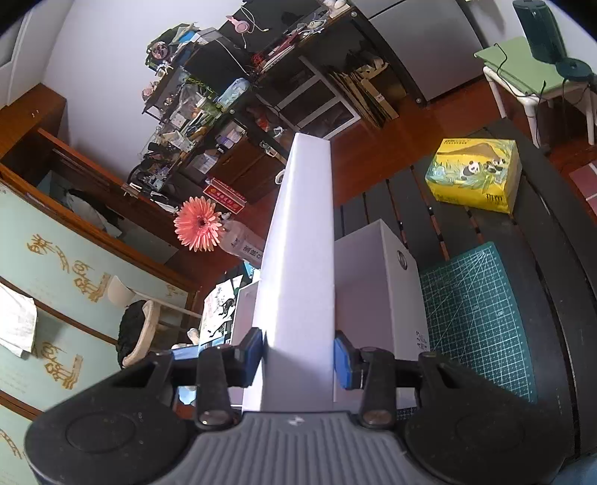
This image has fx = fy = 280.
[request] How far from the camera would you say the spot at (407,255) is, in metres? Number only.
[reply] 0.366
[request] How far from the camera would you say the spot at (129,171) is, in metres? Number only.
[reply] 2.353
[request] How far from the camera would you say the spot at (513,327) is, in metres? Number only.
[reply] 0.249
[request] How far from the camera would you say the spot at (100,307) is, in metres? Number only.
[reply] 1.616
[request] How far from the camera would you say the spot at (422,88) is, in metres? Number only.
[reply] 1.199
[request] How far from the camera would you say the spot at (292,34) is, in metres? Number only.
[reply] 1.174
